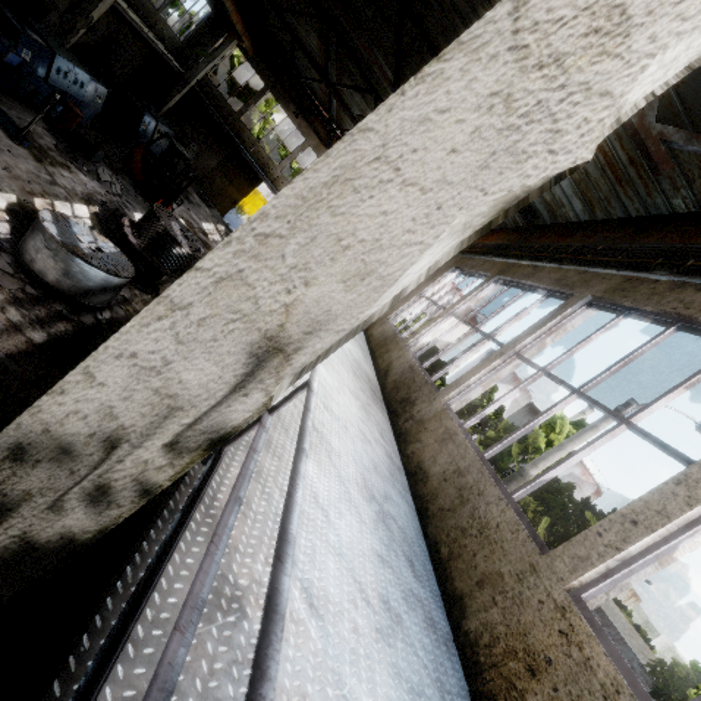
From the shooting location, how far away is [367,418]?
21.1ft

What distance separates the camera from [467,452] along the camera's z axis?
5.61 m

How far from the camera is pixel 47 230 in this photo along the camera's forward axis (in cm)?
886

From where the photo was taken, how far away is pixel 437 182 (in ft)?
4.36

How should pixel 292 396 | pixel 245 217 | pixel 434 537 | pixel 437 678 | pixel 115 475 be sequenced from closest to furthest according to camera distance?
pixel 115 475, pixel 292 396, pixel 437 678, pixel 434 537, pixel 245 217

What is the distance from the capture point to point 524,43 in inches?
49.7

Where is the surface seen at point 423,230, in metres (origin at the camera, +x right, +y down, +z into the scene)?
(0.20, -0.34, 1.36)

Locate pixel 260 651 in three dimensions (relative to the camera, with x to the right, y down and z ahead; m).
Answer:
(-0.13, 0.45, 0.67)

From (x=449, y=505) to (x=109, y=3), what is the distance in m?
22.2

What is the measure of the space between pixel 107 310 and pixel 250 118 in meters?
30.2

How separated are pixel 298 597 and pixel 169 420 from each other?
46.3 inches

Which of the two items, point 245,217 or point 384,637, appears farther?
point 245,217

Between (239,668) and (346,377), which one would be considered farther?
(346,377)

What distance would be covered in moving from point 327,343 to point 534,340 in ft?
20.8

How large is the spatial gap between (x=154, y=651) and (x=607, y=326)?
20.6 ft

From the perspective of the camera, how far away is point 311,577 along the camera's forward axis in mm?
2338

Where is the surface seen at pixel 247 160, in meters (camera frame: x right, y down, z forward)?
(-7.00, -12.72, 31.88)

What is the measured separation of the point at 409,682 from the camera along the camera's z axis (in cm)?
249

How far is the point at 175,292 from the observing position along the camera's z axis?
4.50 ft

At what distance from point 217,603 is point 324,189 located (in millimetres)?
1457

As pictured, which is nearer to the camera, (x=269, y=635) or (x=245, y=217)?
(x=269, y=635)

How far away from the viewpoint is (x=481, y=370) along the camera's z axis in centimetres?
727

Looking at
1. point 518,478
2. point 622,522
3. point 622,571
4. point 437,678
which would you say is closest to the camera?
point 437,678
